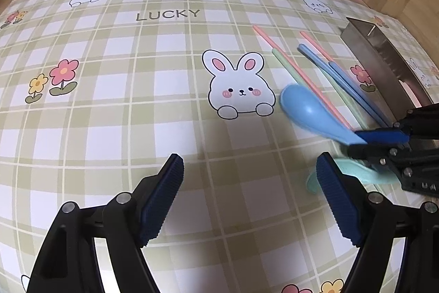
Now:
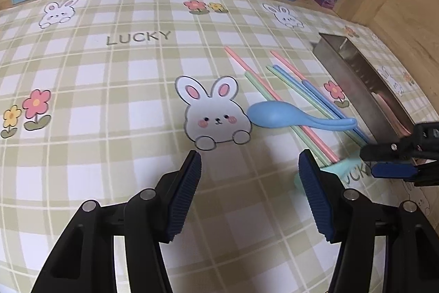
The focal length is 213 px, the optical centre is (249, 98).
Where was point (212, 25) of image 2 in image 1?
[241, 6]
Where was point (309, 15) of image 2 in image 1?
[338, 3]
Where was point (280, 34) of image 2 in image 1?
[308, 17]
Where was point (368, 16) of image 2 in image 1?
[397, 8]
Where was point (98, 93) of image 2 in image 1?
[125, 62]
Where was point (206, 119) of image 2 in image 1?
[230, 90]
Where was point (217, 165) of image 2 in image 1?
[237, 134]
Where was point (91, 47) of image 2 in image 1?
[121, 22]
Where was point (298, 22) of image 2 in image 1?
[327, 8]
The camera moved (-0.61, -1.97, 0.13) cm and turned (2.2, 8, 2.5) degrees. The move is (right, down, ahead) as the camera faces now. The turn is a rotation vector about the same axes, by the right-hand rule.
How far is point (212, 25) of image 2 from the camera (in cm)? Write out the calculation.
Match in image 1: (241, 6)
Lens distortion: too large to triangulate
Depth ≈ 32.5 cm
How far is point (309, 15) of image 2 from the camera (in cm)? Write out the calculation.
Match in image 1: (338, 3)
Lens distortion: too large to triangulate
Depth ≈ 51.1 cm
